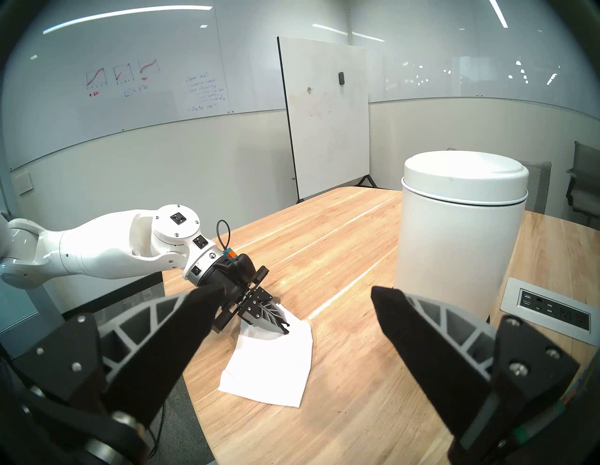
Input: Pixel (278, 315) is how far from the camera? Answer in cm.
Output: 39 cm.
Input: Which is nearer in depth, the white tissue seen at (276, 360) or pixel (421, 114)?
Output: The white tissue seen at (276, 360).
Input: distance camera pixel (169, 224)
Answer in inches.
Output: 14 in.
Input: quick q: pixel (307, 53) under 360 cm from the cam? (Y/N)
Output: Y.
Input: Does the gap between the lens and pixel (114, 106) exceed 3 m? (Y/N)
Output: N.
